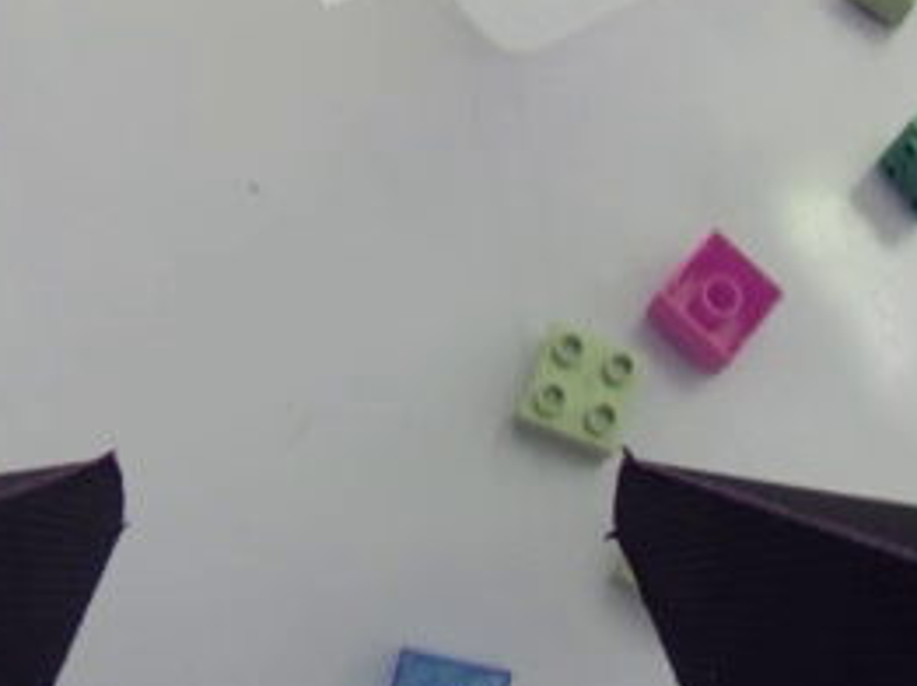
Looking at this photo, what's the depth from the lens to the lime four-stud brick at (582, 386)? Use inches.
8.9

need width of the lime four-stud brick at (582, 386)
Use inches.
1.2

